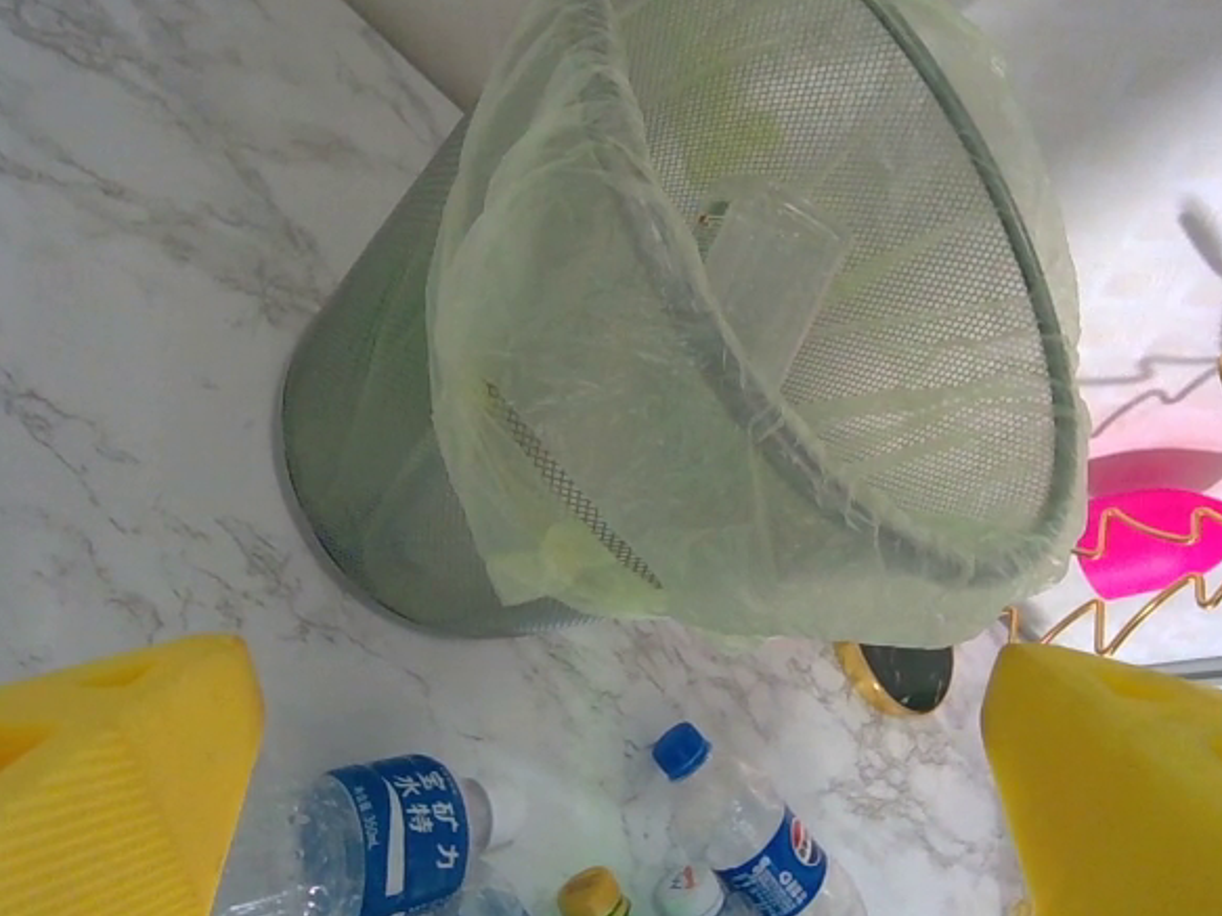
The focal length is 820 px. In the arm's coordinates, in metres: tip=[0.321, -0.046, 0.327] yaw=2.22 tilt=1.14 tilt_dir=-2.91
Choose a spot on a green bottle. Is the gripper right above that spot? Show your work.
Green bottle: pixel (600, 889)
Going straight down, the gripper lands at: (75, 777)
Error right in the picture: about 0.225 m
Error up in the picture: about -0.040 m
Picture right, in the arm's axes = (cos(yaw), sin(yaw)) = (cos(2.22), sin(2.22)) = (-0.605, 0.797)
Picture up, in the arm's axes = (-sin(yaw), cos(yaw)) = (-0.797, -0.605)
Move = error right * picture right + error up * picture up = 0.225 * (-0.605, 0.797) + (-0.040) * (-0.797, -0.605) = (-0.104, 0.204) m
Target = tip + move = (0.321, -0.046) + (-0.104, 0.204) = (0.217, 0.158) m
Length of the move = sqrt((-0.104)^2 + 0.204^2) = 0.229 m
Lined up (within 0.02 m)? 0.229 >= 0.02, so no
